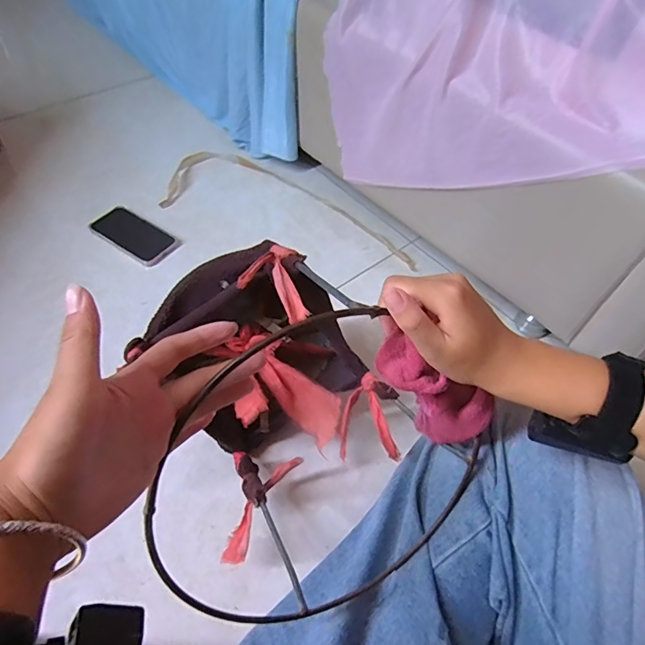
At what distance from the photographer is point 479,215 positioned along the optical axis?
2.218 ft

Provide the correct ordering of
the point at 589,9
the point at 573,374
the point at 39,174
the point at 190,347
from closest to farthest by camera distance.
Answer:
the point at 190,347 < the point at 573,374 < the point at 589,9 < the point at 39,174

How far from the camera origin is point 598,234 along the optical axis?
0.569 m

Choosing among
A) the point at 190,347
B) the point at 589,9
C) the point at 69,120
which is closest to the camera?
the point at 190,347

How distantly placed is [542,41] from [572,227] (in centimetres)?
22.1

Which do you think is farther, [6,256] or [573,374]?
[6,256]

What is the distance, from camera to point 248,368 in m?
0.312

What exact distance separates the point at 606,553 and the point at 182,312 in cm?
45.8

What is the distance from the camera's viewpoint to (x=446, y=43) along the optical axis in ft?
1.930

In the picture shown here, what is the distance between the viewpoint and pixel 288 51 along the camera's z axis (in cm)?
78.2

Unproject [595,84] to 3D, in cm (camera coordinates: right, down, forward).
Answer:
(30.7, -26.7, 52.7)

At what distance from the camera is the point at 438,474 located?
1.549 ft

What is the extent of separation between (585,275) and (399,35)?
16.00 inches

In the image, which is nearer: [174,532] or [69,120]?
[174,532]

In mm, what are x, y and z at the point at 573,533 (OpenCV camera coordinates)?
(216, 181, 403)

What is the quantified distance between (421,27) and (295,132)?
1.075 feet

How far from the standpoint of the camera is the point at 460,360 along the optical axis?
0.323m

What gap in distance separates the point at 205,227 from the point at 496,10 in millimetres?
544

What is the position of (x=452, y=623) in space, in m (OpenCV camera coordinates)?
(0.116, 0.270, 0.421)

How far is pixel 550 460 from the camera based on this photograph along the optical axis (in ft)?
1.403

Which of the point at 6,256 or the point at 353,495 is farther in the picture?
the point at 6,256

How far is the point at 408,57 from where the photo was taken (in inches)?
24.92

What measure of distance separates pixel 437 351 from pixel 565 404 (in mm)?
94
